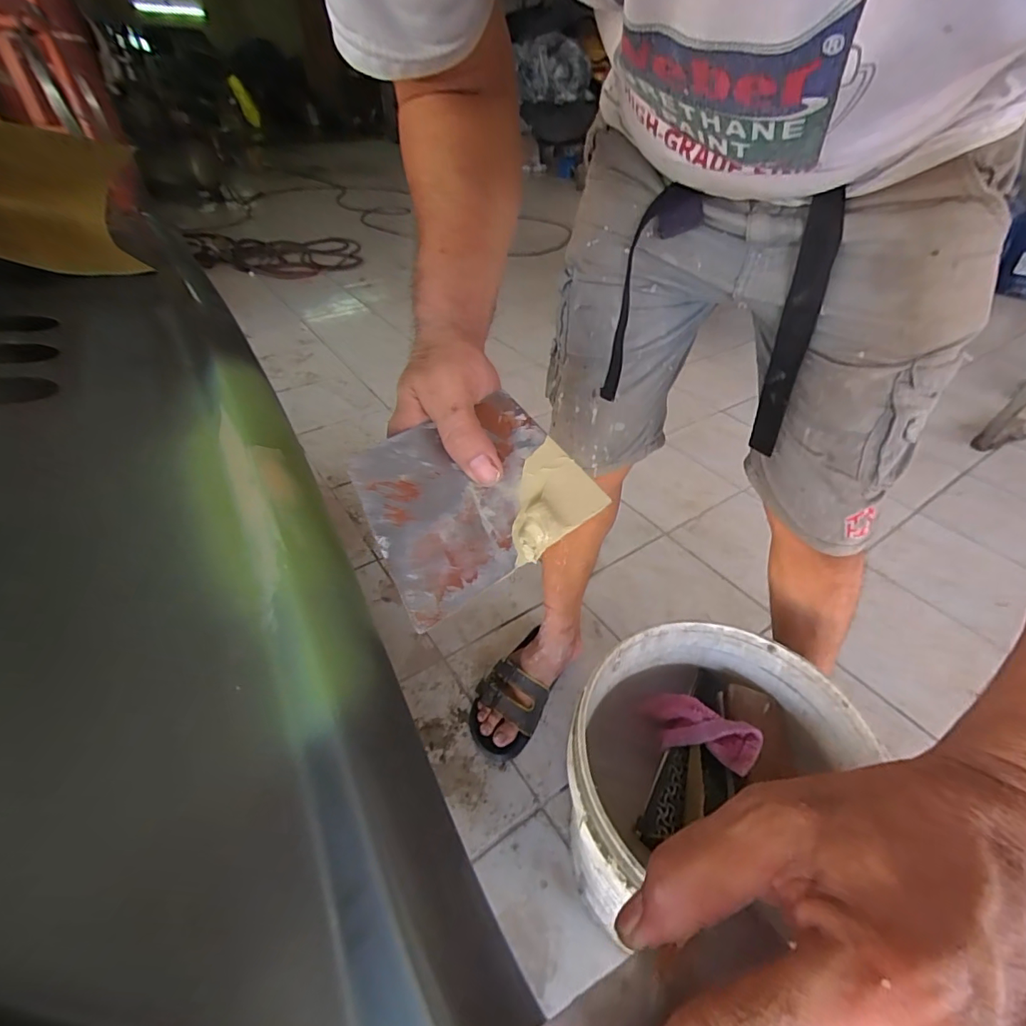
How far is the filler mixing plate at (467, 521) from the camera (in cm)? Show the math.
Endpoints: (406, 611), (601, 488)
Actual size ≈ 13.1 cm
Apparent size = √((601 − 406)² + (611 − 488)²) = 231 px
Focal length ≈ 500 px
Depth = focal length × actual size ÷ apparent size = 500 × 13.1 ÷ 231 = 28.4 cm
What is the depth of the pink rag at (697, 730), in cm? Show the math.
Endpoints: (644, 709), (761, 750)
Actual size ≈ 14.0 cm
Apparent size = √((761 − 644)² + (750 − 709)²) = 124 px
Depth = focal length × actual size ÷ apparent size = 500 × 14.0 ÷ 124 = 56.5 cm
